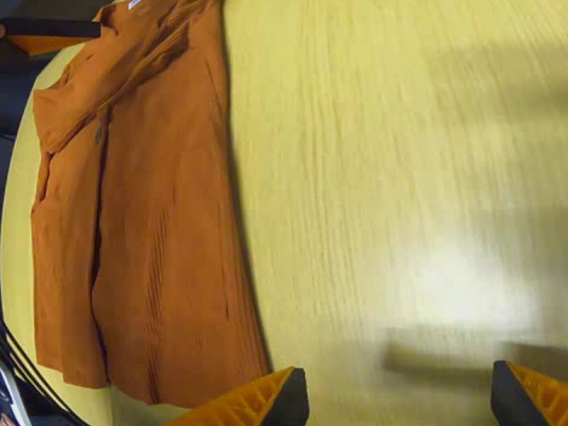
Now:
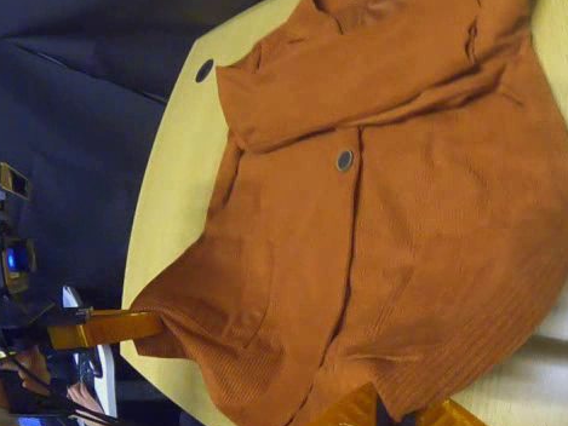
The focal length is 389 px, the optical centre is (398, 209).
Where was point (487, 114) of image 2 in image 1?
[180, 66]
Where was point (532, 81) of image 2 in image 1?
[207, 30]
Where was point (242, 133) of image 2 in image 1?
[45, 138]
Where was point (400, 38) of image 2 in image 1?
[141, 30]
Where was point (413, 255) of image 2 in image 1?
[128, 190]
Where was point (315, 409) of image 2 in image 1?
[96, 352]
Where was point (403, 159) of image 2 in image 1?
[128, 119]
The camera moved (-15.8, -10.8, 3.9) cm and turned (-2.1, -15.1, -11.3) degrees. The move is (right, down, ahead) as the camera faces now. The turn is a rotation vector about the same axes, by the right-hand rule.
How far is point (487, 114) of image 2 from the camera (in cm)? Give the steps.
In image 1: (180, 66)
Lens distortion: too large to triangulate
Depth by eye ≈ 29.8 cm
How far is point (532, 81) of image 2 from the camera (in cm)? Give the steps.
In image 1: (207, 30)
Lens distortion: too large to triangulate
Depth by eye ≈ 27.6 cm
